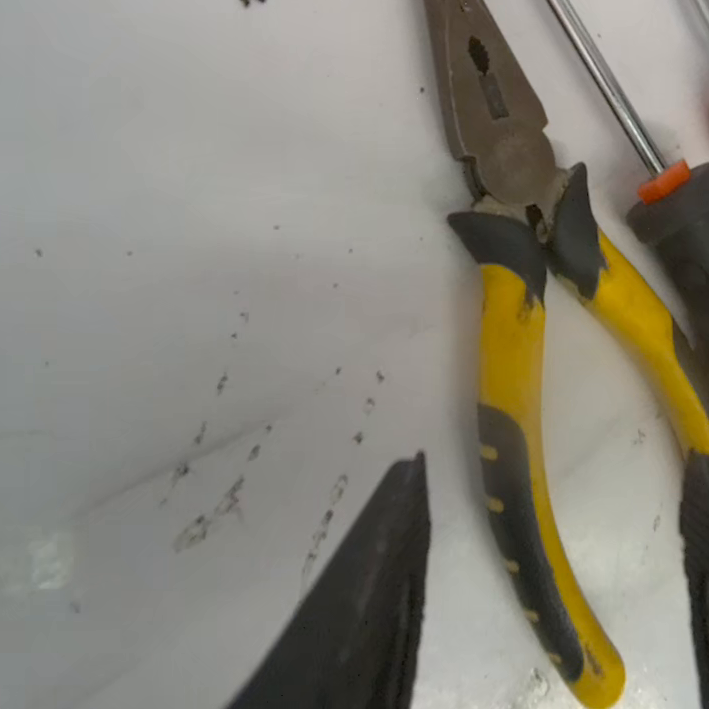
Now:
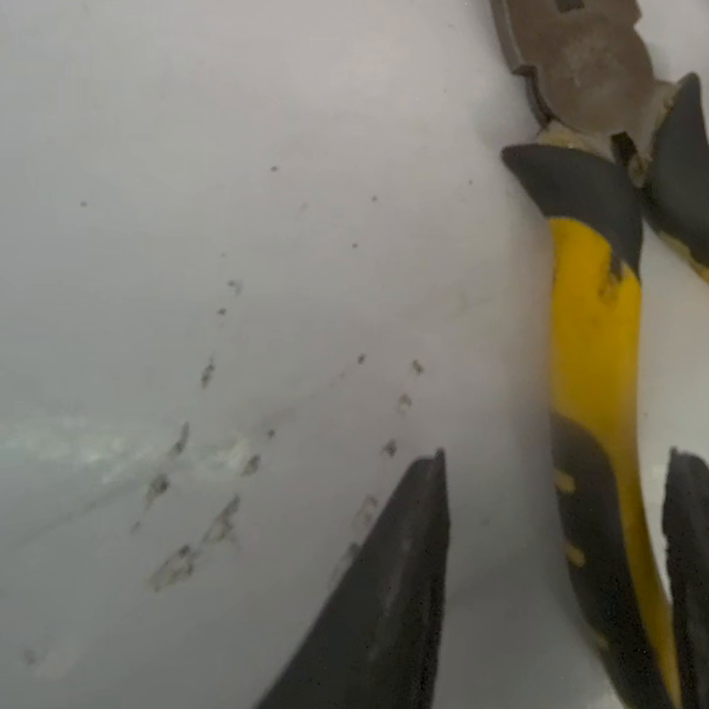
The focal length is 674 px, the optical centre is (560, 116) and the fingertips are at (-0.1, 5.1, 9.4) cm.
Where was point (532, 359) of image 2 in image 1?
[465, 367]
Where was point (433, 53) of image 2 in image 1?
[395, 143]
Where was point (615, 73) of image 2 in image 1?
[529, 162]
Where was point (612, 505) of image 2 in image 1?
[524, 467]
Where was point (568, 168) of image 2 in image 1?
[494, 228]
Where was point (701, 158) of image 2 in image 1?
[587, 223]
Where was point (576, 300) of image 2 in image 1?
[500, 322]
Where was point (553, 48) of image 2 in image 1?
[488, 144]
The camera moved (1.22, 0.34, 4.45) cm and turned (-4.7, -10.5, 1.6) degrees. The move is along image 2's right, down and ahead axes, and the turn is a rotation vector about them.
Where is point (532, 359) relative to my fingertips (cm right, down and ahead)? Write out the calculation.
In image 1: (465, 367)
Lens distortion: small
Corrected for the turn = (465, 367) rotated by (4.7, 10.5, -1.6) degrees = (596, 305)
Parallax in x = 596 - 532 = 64 px
Pixels from centre = 596 - 560 = 36 px
Depth = (focal length · move right - pixels from centre · move ahead) / parallax = (674 · 1.22 - 36 · 4.45) / 64 = (822.28 - 160.2) / 64 = 662.08 / 64 = 10.3 cm
Right of the camera ≈ -0.4 cm
Down from the camera ≈ 3.5 cm
From the fingertips = (right, down, depth) - fingertips = (-0.4, 3.5, 10.3) - (-0.1, 5.1, 9.4) = (-0.3, -1.6, 0.9) cm
Is that point where the fingertips would close? no
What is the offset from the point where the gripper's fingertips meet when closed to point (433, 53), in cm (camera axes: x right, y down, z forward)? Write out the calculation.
In image 1: (395, 143)
Lens distortion: small
Corrected for the turn = (395, 143) rotated by (4.7, 10.5, -1.6) degrees = (522, 90)
Parallax in x = 522 - 433 = 89 px
Pixels from centre = 522 - 560 = -38 px
Depth = (focal length · move right - pixels from centre · move ahead) / parallax = (674 · 1.22 - (-38) · 4.45) / 89 = (822.28 - (-169.1)) / 89 = 991.38 / 89 = 11.1 cm
Right of the camera = (x - centre x) · depth / focal length = (433 - 560) · 11.1 / 674 = -2.1 cm
Down from the camera = (y - centre y) · depth / focal length = (53 - 116) · 11.1 / 674 = -1.0 cm
From the fingertips = (right, down, depth) - fingertips = (-2.1, -1.0, 11.1) - (-0.1, 5.1, 9.4) = (-2.0, -6.1, 1.7) cm
Is that point where the fingertips would close? no
